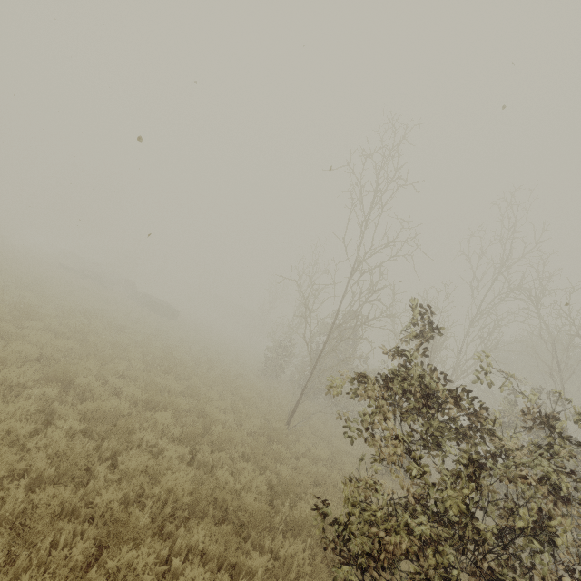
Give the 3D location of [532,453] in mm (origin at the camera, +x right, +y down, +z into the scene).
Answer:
(3835, 2583, 4605)

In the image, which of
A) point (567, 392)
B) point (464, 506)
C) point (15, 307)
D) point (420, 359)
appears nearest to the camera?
point (464, 506)

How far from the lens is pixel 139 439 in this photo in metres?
6.28

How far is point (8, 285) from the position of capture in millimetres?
13609

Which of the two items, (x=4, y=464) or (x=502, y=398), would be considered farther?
(x=502, y=398)

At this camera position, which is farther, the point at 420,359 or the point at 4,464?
the point at 420,359

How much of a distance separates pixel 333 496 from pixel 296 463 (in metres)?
1.67

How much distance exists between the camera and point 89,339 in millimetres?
10703

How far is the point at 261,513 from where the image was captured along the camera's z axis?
5.46 meters

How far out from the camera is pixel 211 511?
536 cm

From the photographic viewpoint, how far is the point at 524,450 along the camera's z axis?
408 cm

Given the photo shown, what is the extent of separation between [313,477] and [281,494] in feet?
6.17

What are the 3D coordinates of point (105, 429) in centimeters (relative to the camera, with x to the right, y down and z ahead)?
(-381, 287, 599)

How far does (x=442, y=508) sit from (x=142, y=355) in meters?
12.4

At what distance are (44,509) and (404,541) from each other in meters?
4.38

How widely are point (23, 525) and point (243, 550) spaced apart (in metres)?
3.07

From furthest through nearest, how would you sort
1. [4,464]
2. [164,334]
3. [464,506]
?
[164,334] → [4,464] → [464,506]

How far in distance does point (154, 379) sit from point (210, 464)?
4.25 m

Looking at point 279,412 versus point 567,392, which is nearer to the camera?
point 279,412

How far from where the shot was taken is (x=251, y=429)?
411 inches

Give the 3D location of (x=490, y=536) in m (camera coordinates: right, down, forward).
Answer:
(2.45, 3.00, 3.55)

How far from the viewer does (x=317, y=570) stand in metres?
5.10
